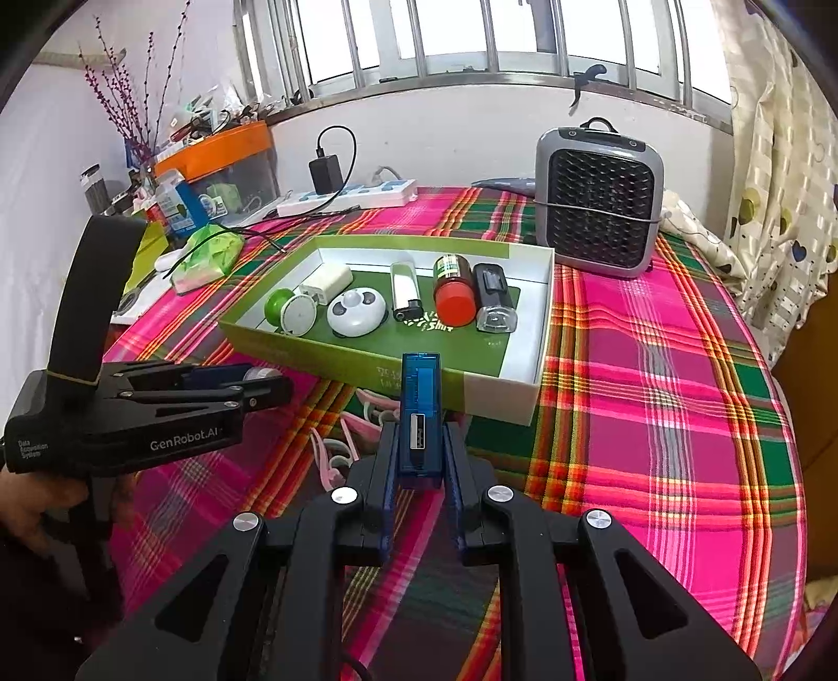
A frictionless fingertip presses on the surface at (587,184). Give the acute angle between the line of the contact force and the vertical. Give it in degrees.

86

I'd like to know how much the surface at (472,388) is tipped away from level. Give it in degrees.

88

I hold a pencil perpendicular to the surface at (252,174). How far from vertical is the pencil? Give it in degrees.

80

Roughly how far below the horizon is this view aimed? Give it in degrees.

41

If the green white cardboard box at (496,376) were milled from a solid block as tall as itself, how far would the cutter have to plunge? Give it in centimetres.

3.3

